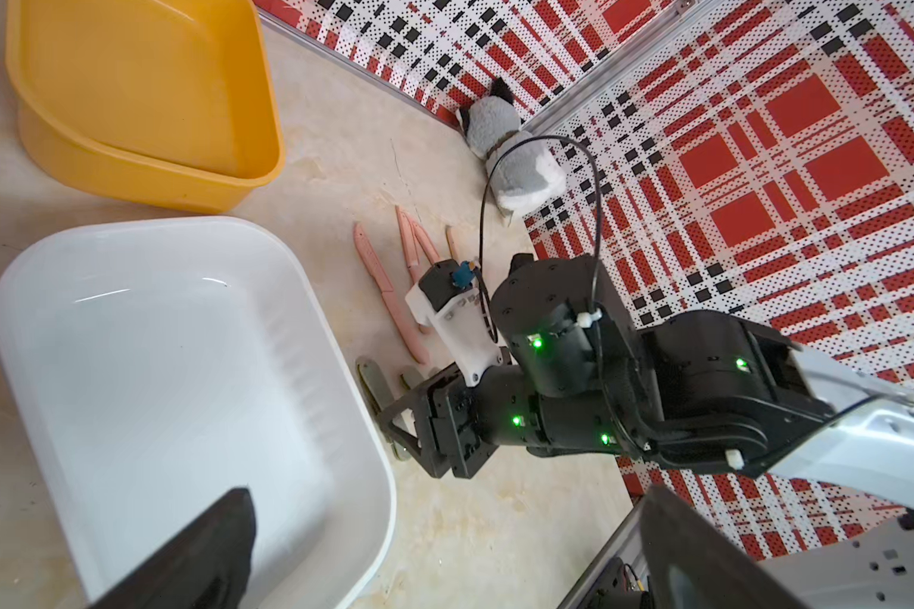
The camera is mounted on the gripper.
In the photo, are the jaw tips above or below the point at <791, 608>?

Above.

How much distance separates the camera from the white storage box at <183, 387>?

275 millimetres.

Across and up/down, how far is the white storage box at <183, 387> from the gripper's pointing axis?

Left 180 millimetres, then down 98 millimetres.

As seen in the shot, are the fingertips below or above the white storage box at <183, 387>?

Below.

